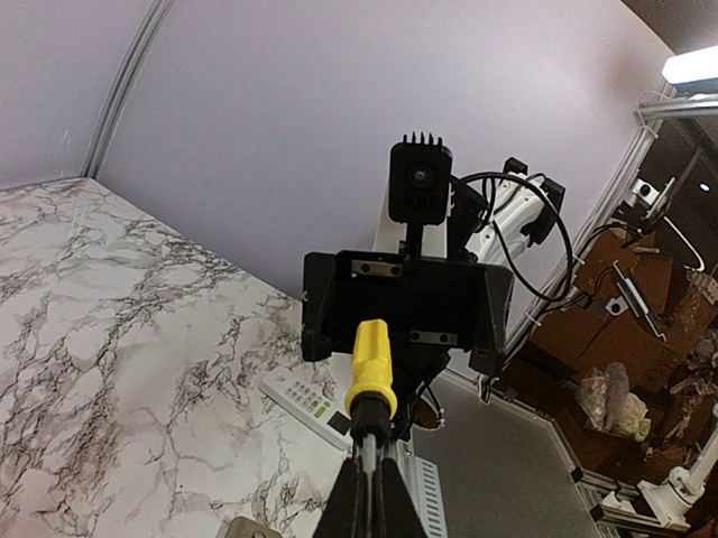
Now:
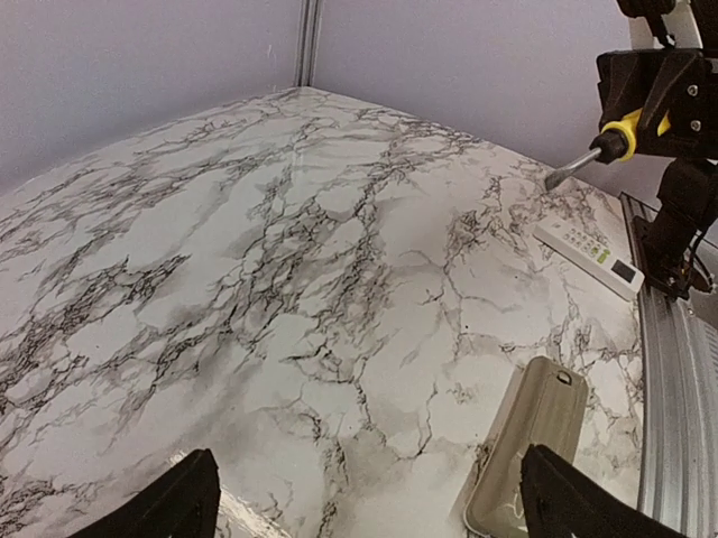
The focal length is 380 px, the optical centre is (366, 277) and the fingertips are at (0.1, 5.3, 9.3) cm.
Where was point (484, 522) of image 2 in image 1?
out of view
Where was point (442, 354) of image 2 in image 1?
[159, 512]
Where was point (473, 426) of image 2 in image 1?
out of view
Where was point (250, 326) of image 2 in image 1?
[5, 479]
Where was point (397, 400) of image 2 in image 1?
out of view
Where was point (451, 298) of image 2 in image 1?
[170, 458]
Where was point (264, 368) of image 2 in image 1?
[18, 520]
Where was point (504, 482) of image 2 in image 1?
out of view
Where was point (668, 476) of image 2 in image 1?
out of view
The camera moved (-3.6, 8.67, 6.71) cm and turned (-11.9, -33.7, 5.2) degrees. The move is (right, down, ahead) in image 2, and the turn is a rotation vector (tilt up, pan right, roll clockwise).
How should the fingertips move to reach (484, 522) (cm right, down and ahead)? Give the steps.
Match in image 1: out of view, so can't triangulate
Estimated depth ≈ 15.2 cm
Right of the camera ≈ 5.7 cm
Down from the camera ≈ 11.9 cm
Offset = (right, down, depth) - fingertips = (5.7, 11.9, 15.2) - (0.1, 5.3, 9.3) = (5.6, 6.6, 5.9) cm
If I closed now, would that point be between the fingertips? no
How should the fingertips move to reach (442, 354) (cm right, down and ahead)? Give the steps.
Match in image 1: (159, 512)
Lens distortion: too large to triangulate
Estimated depth ≈ 25.3 cm
Right of the camera ≈ 5.2 cm
Down from the camera ≈ 5.3 cm
Offset = (right, down, depth) - fingertips = (5.2, 5.3, 25.3) - (0.1, 5.3, 9.3) = (5.1, 0.0, 16.0) cm
If I closed now, would that point be between the fingertips? no
